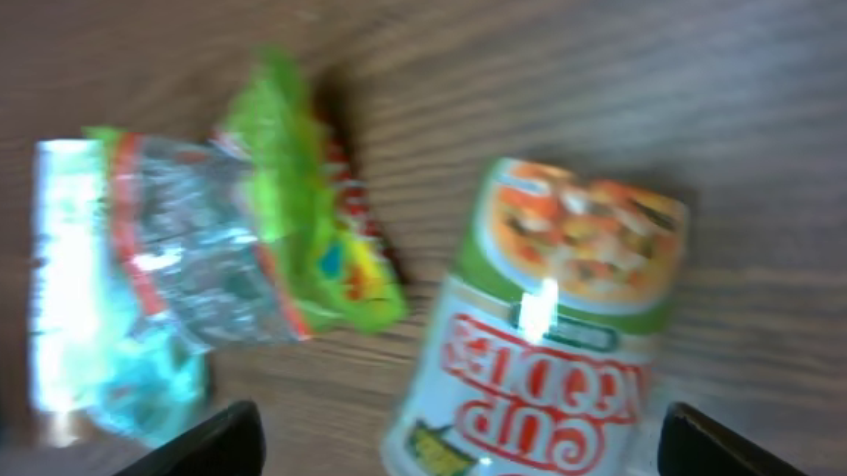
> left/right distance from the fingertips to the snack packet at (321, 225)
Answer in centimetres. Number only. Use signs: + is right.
-6.5
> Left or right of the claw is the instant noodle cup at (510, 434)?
right
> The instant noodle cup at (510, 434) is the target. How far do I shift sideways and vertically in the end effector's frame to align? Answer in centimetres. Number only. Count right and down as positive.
1.5, 3.2
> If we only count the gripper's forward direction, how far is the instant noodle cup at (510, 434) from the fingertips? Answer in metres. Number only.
0.030
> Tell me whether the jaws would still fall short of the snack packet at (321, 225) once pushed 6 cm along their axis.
Yes
